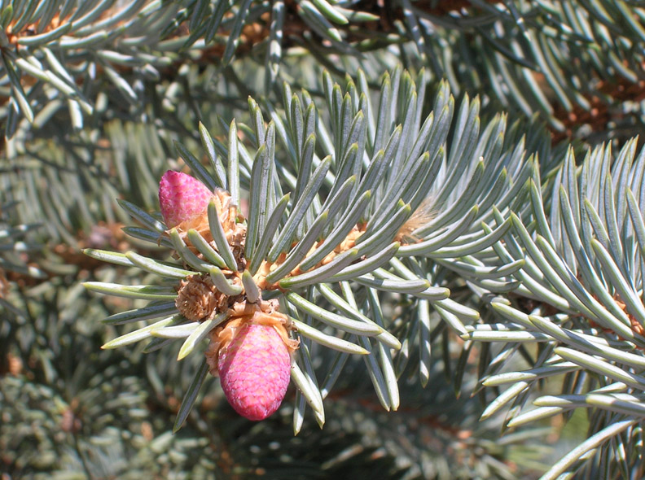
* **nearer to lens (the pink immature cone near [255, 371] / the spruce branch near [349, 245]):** pink immature cone
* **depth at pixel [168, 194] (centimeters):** 16.1
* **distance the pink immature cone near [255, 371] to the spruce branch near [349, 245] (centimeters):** 3.9
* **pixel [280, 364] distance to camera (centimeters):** 15.4
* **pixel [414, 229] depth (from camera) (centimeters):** 18.9
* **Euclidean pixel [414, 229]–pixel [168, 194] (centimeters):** 5.7
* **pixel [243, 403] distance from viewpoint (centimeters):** 15.0
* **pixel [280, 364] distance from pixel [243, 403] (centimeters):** 1.0
